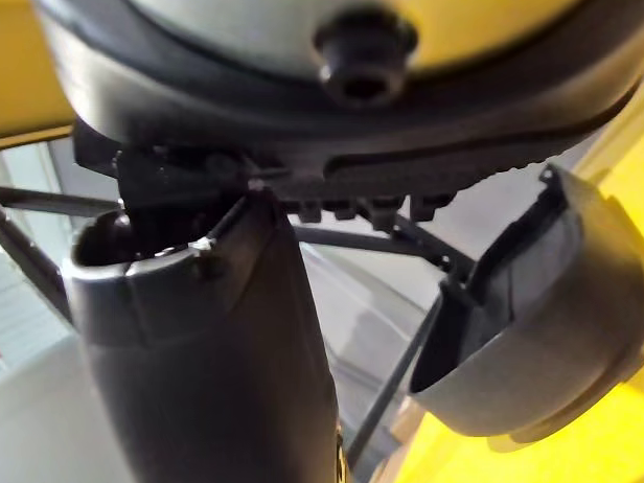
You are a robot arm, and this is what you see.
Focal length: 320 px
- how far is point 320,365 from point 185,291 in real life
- ~1.7 in
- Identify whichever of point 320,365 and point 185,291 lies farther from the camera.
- Point 320,365
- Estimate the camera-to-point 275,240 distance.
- ~2.7 in
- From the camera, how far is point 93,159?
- ~2.7 in
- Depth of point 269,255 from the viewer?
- ~2.6 in
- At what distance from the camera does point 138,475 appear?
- ~2.4 in
